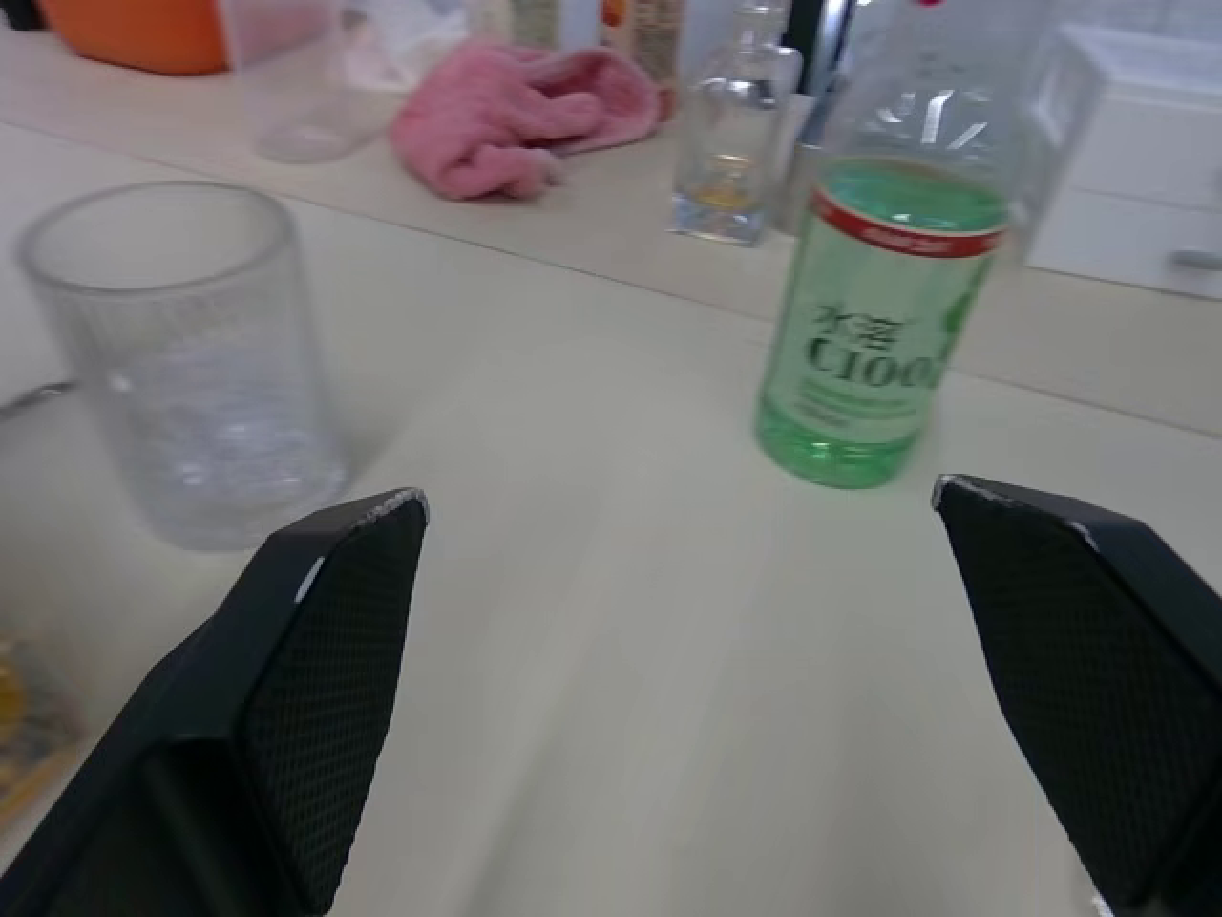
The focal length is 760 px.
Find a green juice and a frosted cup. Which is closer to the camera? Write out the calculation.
Green juice: at (892, 258), depth ~ 23.1 cm
Frosted cup: at (201, 392), depth ~ 20.5 cm
Compare the depths: 20.5 < 23.1
Answer: frosted cup
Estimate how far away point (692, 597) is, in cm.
24.0
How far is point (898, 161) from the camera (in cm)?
22.4
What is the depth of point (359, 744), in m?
0.08
